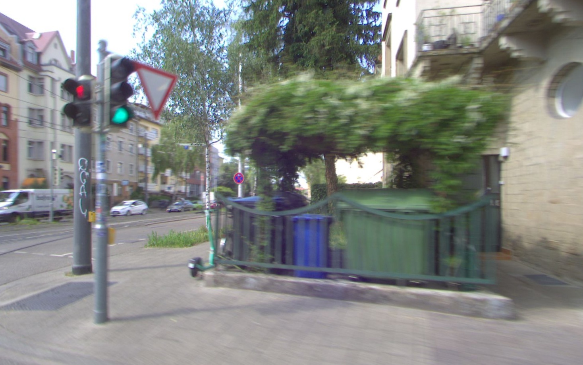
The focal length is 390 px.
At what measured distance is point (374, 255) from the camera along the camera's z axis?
543cm

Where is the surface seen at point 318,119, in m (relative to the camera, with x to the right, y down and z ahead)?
(0.37, -0.85, 5.46)

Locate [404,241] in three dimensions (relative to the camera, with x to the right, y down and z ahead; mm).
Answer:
(1485, 756, 5256)

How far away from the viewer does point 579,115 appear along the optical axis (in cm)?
665

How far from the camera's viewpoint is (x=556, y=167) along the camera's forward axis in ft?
23.9

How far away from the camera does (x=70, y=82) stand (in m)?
4.36

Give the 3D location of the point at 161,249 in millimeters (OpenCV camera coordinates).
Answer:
(-3772, 1860, 11007)

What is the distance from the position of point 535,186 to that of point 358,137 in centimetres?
489

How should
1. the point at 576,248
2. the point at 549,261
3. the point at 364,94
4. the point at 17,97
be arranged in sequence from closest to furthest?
the point at 364,94 < the point at 576,248 < the point at 549,261 < the point at 17,97

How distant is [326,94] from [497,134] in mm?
2330

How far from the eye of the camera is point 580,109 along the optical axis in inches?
300

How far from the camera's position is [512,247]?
29.9ft

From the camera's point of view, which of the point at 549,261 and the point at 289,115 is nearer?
the point at 289,115

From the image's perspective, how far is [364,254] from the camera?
5.48 meters

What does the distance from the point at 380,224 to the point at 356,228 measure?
32cm

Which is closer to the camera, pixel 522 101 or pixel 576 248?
pixel 576 248

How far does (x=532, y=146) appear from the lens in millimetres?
8246

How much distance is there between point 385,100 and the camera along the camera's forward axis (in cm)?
543

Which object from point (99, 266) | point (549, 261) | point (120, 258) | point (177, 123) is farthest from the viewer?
point (177, 123)

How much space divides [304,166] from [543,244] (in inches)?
199

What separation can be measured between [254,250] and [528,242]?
231 inches

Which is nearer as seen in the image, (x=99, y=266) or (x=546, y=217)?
(x=546, y=217)

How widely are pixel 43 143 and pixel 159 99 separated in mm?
44533
